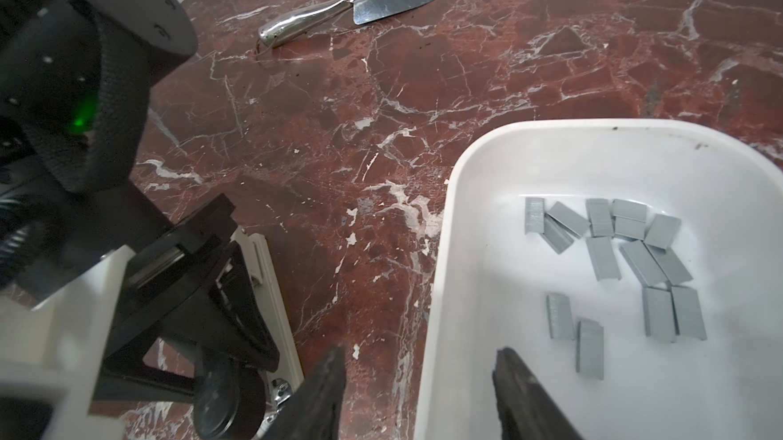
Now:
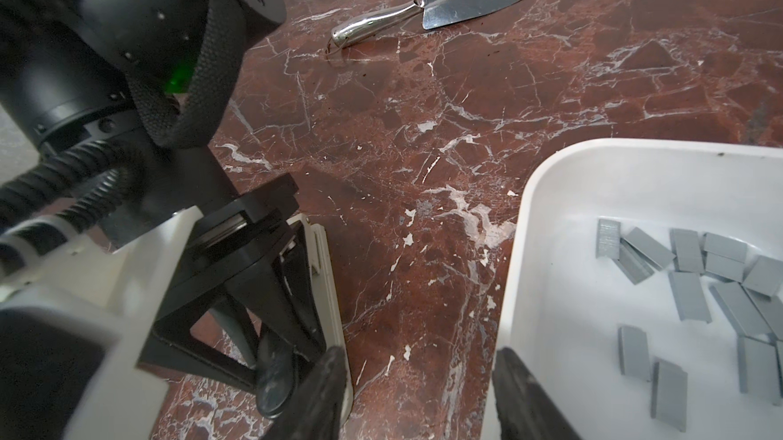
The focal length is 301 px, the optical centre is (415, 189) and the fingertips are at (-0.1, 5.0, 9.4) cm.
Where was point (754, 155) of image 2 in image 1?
[641, 127]
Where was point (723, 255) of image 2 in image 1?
[628, 218]
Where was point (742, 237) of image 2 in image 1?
[643, 200]
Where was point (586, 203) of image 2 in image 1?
[513, 184]
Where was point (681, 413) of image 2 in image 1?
[600, 363]
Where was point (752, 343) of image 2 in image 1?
[653, 291]
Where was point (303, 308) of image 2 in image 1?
[248, 325]
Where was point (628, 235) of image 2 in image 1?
[551, 209]
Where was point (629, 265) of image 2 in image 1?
[553, 237]
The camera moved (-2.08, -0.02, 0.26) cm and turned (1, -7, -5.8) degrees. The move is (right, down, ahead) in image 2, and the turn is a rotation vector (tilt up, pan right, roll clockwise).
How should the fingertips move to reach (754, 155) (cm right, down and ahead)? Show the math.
Match in image 1: (641, 127)
Lens distortion: small
With the camera's turn undone = (641, 127) rotated by (-1, 7, 5.8) degrees = (709, 154)
Parallax in x = 709 - 754 = -45 px
Pixels from centre = 709 - 415 = 294 px
Depth = (focal length * move right - pixels from centre * move ahead) / parallax = (301 * (-2.08) - 294 * 0.26) / (-45) = (-626.08 - 76.44) / (-45) = -702.52 / (-45) = 15.6 cm
Right of the camera = (x - centre x) * depth / focal length = (754 - 415) * 15.6 / 301 = 17.6 cm
Down from the camera = (y - centre y) * depth / focal length = (155 - 189) * 15.6 / 301 = -1.8 cm
Offset = (right, down, depth) - fingertips = (17.6, -1.8, 15.6) - (-0.1, 5.0, 9.4) = (17.7, -6.8, 6.2) cm
Between the fingers? no
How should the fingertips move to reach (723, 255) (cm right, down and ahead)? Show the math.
Match in image 1: (628, 218)
Lens distortion: small
With the camera's turn undone = (628, 218) rotated by (-1, 7, 5.8) degrees = (684, 252)
Parallax in x = 684 - 723 = -39 px
Pixels from centre = 684 - 415 = 269 px
Depth = (focal length * move right - pixels from centre * move ahead) / parallax = (301 * (-2.08) - 269 * 0.26) / (-39) = (-626.08 - 69.94) / (-39) = -696.02 / (-39) = 17.8 cm
Right of the camera ~ 18.3 cm
Down from the camera ~ 3.7 cm
Offset = (right, down, depth) - fingertips = (18.3, 3.7, 17.8) - (-0.1, 5.0, 9.4) = (18.4, -1.3, 8.4) cm
Between the fingers? no
